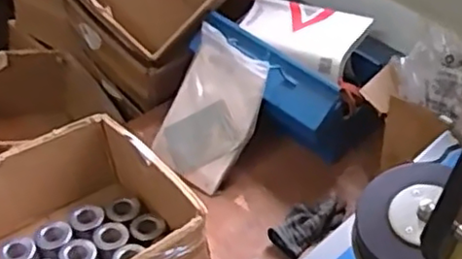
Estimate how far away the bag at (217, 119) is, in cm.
121.5
